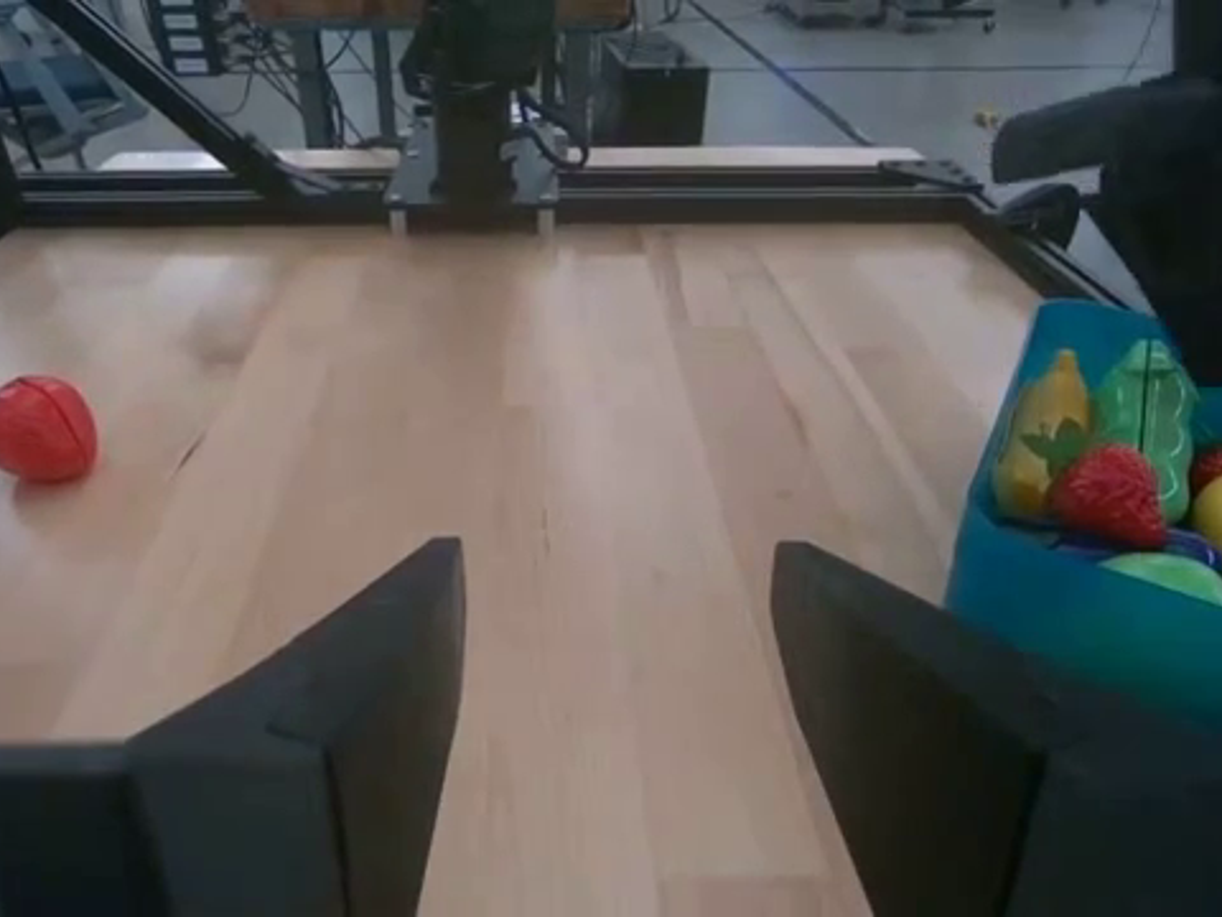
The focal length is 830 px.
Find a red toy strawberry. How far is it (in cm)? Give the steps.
Location: (1103, 500)
Edges: (1079, 530), (1116, 443)
Size in the image = √((1116 - 1079)² + (530 - 443)²) = 95 px
Actual size ≈ 3.3 cm
Distance from the camera = focal length × actual size / size in the image = 830 × 3.3 / 95 = 28.8 cm
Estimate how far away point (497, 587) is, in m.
0.32
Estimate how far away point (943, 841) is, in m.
0.07
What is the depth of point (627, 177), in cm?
65.5
